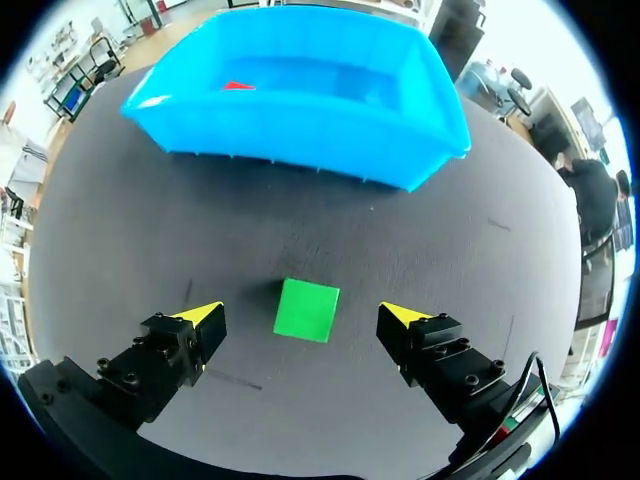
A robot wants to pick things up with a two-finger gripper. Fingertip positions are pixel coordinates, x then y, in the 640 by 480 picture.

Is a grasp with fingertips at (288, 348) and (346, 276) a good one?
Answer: Yes

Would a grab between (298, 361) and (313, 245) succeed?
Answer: Yes

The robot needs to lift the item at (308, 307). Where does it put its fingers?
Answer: [[265, 296], [347, 313]]

